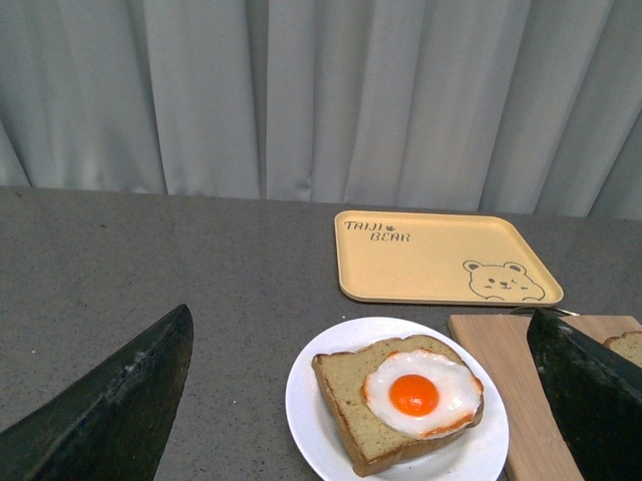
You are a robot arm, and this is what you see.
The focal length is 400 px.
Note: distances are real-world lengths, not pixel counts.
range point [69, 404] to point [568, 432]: 97 mm
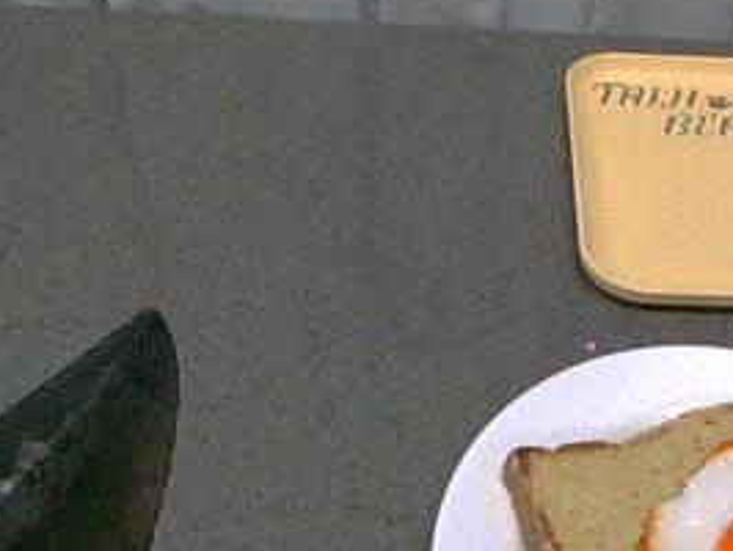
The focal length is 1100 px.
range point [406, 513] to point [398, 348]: 91 mm
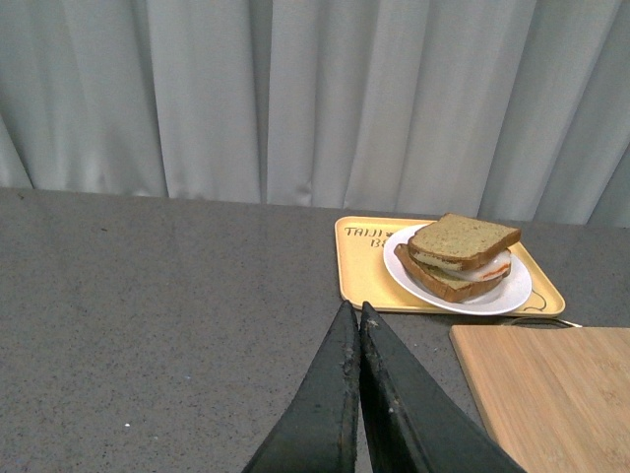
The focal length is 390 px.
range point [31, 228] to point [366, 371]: 719 mm
